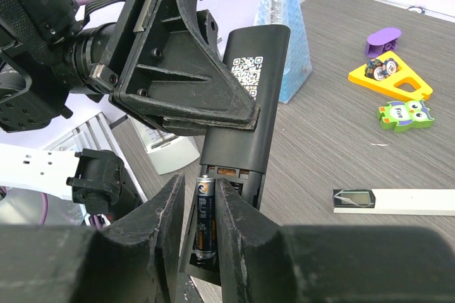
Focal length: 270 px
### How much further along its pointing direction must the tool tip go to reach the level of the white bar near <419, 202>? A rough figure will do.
10 cm

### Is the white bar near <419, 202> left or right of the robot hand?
right

